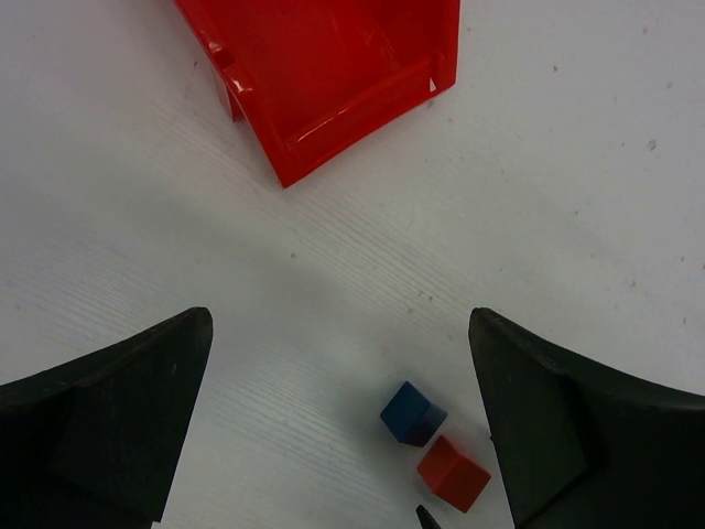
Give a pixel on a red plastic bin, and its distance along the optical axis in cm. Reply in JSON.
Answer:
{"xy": [331, 77], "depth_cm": 25.8}

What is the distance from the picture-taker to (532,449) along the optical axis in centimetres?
9.8

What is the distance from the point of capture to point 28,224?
229mm

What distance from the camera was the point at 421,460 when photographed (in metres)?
0.292

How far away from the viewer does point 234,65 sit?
17.9 centimetres

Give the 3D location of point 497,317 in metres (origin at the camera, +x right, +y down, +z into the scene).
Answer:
(0.042, 0.015, 0.130)

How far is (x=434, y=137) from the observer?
0.278 m

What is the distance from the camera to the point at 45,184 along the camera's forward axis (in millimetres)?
230

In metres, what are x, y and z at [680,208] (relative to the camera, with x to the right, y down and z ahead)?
(0.247, -0.045, 0.327)

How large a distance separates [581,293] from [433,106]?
0.563 feet

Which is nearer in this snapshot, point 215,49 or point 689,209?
point 215,49

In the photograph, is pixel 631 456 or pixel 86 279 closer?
pixel 631 456

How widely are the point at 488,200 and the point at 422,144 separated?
0.193 feet

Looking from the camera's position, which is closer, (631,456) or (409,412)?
(631,456)

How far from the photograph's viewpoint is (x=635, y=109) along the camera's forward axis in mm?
312

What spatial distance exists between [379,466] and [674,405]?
25.1cm

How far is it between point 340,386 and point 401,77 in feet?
0.612

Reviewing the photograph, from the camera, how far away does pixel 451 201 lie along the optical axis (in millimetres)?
284
